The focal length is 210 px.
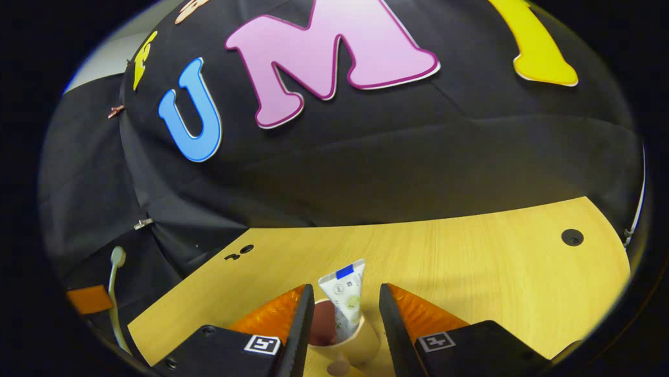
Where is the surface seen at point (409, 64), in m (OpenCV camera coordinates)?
(0.111, -0.215, 0.247)

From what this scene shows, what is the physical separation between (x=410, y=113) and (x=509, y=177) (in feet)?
0.764

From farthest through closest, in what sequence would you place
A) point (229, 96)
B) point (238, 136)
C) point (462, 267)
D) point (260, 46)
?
1. point (238, 136)
2. point (229, 96)
3. point (260, 46)
4. point (462, 267)

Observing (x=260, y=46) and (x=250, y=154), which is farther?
(x=250, y=154)

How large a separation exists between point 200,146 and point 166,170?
1.210ft

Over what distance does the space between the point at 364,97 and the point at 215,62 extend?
371 mm

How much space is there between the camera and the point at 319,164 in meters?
0.420

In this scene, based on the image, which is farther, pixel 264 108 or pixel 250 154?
pixel 250 154

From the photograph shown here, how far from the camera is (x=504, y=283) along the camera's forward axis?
0.606 feet

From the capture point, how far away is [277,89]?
0.339 m

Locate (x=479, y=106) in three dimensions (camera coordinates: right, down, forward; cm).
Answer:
(22.4, -14.9, 24.3)

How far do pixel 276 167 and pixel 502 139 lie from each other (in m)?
0.467

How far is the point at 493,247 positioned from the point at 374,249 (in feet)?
0.771

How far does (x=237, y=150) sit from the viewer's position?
46.9cm

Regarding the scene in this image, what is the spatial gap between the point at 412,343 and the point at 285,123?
1.345 ft

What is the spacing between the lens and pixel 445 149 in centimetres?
31.0

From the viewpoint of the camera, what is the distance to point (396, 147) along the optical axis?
1.116 feet

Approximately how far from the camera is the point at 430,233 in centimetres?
37.6

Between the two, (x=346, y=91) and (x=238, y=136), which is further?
(x=238, y=136)

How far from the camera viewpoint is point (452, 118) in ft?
0.899

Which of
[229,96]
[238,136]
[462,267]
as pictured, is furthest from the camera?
[238,136]

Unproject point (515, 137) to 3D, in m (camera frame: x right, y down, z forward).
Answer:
(0.303, -0.102, 0.241)

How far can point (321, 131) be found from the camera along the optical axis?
37.0 centimetres
